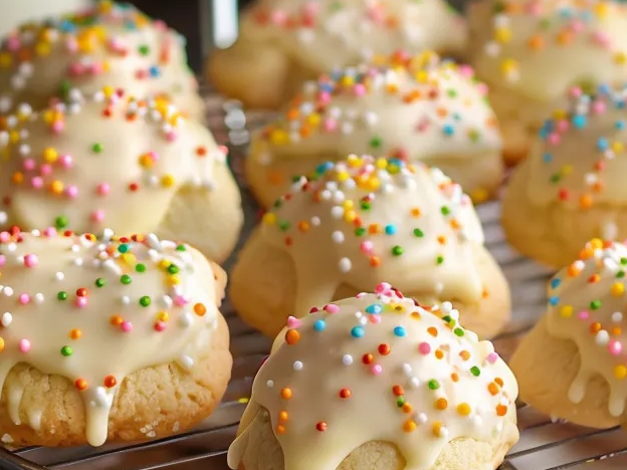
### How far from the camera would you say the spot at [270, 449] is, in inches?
16.4 inches

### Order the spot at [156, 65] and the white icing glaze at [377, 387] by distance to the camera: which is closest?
The white icing glaze at [377, 387]

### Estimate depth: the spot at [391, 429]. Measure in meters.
0.407 meters

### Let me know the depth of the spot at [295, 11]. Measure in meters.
0.559 meters

